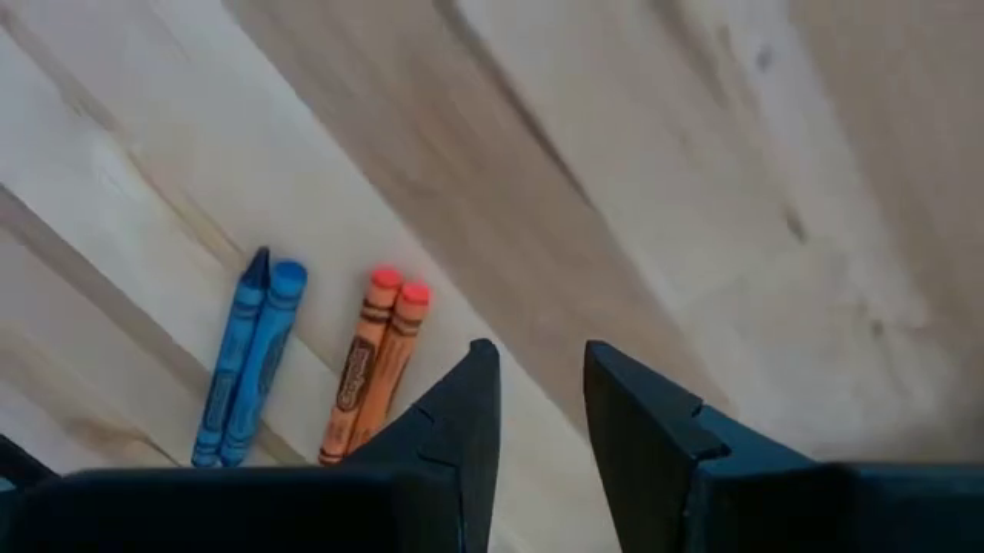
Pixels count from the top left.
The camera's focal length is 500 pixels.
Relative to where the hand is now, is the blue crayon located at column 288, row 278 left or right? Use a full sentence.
To reach the blue crayon located at column 288, row 278, the hand has to go left.
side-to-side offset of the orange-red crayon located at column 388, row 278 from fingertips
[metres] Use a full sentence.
Relative to the jaws, the side-to-side position of the orange-red crayon located at column 388, row 278 is 0.042 metres left.
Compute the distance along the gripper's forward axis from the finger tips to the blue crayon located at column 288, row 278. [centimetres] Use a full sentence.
The along-axis distance from the fingertips to the blue crayon located at column 288, row 278 works out to 3.2 centimetres.
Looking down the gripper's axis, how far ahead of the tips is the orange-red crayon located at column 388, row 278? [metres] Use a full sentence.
In the pointing direction, the distance still to close between the jaws and the orange-red crayon located at column 388, row 278 is 0.032 metres.
